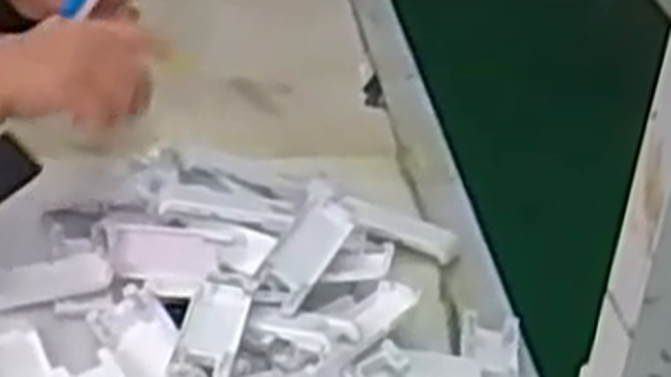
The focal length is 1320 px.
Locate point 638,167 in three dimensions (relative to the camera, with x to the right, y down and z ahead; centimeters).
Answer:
(14.0, -0.9, 61.4)

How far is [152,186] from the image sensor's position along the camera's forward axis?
3.113 feet

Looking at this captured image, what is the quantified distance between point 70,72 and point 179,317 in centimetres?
19.0

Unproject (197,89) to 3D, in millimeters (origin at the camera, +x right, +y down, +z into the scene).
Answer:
(-122, -87, 1165)

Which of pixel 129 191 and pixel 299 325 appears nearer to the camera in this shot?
pixel 299 325

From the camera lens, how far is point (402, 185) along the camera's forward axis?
42.19 inches

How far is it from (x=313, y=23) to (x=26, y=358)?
56.0 cm

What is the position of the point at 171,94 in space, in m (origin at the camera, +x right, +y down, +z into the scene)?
(-0.142, -0.081, 1.145)

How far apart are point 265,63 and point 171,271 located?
0.355 metres

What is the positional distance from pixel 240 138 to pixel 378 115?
0.132 m

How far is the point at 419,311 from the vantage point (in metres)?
0.883

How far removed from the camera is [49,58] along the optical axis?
3.080 ft

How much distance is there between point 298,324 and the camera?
855 mm

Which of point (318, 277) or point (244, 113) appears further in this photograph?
point (244, 113)

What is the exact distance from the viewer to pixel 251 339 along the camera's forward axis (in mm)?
847

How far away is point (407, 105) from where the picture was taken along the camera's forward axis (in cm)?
118.8

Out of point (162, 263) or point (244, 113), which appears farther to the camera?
point (244, 113)

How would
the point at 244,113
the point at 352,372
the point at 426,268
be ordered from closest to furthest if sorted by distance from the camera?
the point at 352,372 → the point at 426,268 → the point at 244,113

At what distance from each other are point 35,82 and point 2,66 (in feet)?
0.088

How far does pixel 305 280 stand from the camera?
887 mm

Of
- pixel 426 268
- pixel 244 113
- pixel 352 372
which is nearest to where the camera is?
pixel 352 372

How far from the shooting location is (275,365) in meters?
0.826

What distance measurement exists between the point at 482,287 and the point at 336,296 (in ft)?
0.409
